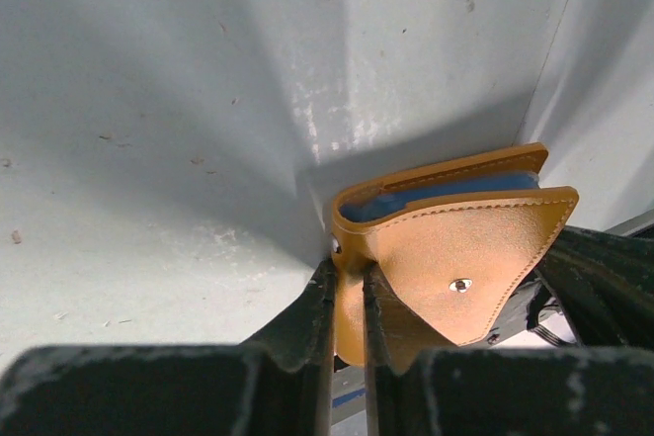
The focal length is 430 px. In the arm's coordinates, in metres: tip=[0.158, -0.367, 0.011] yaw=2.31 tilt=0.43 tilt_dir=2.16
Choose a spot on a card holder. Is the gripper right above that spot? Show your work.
Card holder: at (455, 247)
Spot straight below the gripper: (344, 256)
Offset right in the picture ≈ 0.030 m
Offset up in the picture ≈ 0.016 m
Picture right, in the arm's axes = (cos(yaw), sin(yaw)) = (cos(2.31), sin(2.31)) = (-0.674, 0.739)
Picture up, in the arm's axes = (-sin(yaw), cos(yaw)) = (-0.739, -0.674)
Move = offset right × picture right + offset up × picture up = 0.030 × (-0.674, 0.739) + 0.016 × (-0.739, -0.674) = (-0.032, 0.011) m
New position = tip + move = (0.158, -0.367) + (-0.032, 0.011) = (0.126, -0.356) m
Length of the move = √((-0.032)² + 0.011²) = 0.034 m
Lined up (within 0.02 m)? 0.034 ≥ 0.02, so no
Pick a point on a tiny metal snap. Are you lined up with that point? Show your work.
Tiny metal snap: at (461, 284)
Spot straight below the gripper: (344, 256)
Offset right in the picture ≈ 0.035 m
Offset up in the picture ≈ -0.006 m
Picture right, in the arm's axes = (cos(yaw), sin(yaw)) = (cos(2.31), sin(2.31)) = (-0.674, 0.739)
Picture up, in the arm's axes = (-sin(yaw), cos(yaw)) = (-0.739, -0.674)
Move = offset right × picture right + offset up × picture up = 0.035 × (-0.674, 0.739) + (-0.006) × (-0.739, -0.674) = (-0.019, 0.030) m
New position = tip + move = (0.158, -0.367) + (-0.019, 0.030) = (0.139, -0.337) m
Length of the move = √((-0.019)² + 0.030²) = 0.036 m
Lined up (within 0.02 m)? 0.036 ≥ 0.02, so no
